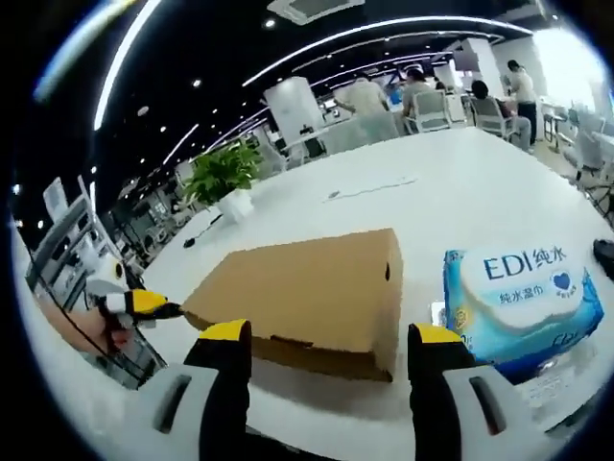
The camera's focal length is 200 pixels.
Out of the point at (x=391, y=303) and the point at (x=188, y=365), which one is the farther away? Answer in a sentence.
For the point at (x=391, y=303) versus the point at (x=188, y=365), the deeper object is the point at (x=391, y=303).
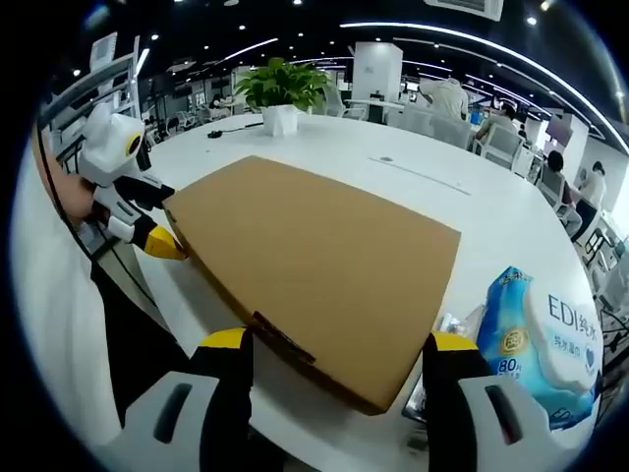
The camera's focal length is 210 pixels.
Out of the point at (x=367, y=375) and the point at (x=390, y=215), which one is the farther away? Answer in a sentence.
For the point at (x=367, y=375) versus the point at (x=390, y=215), the deeper object is the point at (x=390, y=215).
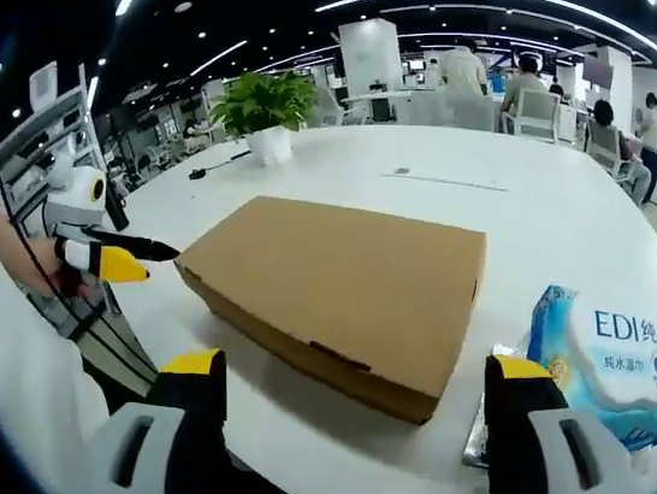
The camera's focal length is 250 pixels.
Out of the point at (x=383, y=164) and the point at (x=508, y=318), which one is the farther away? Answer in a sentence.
For the point at (x=383, y=164) versus the point at (x=508, y=318), the deeper object is the point at (x=383, y=164).
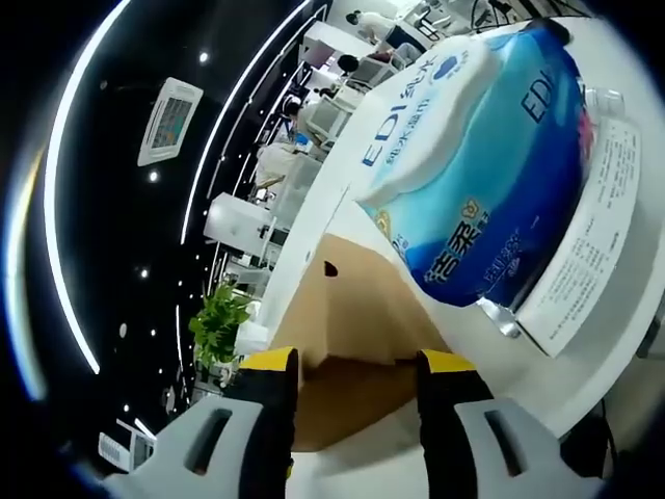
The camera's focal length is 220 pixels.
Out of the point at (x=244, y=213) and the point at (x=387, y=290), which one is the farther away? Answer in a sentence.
For the point at (x=244, y=213) versus the point at (x=387, y=290), the deeper object is the point at (x=244, y=213).
